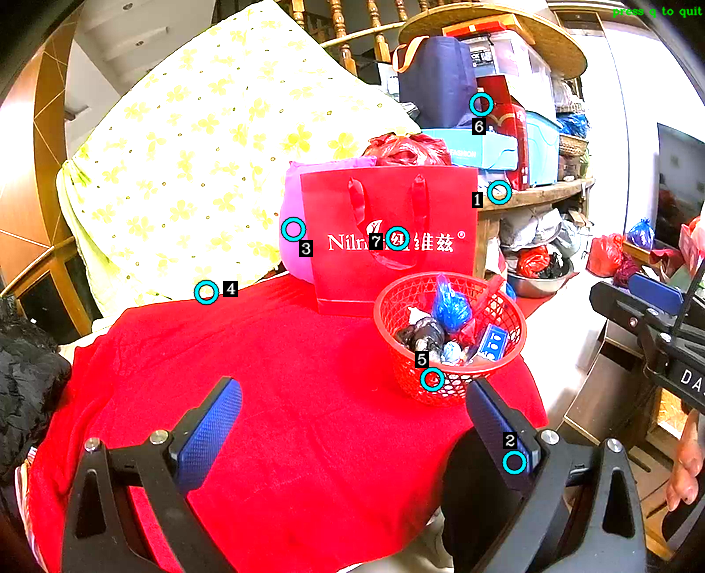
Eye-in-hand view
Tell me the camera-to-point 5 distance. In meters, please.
0.340 meters

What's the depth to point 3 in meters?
0.837 meters

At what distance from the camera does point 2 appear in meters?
0.061 meters

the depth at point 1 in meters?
0.666 meters

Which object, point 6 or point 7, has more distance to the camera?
Point 6

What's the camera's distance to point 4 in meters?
0.924 meters

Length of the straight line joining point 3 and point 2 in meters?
0.859 meters

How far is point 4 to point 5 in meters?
0.891 meters

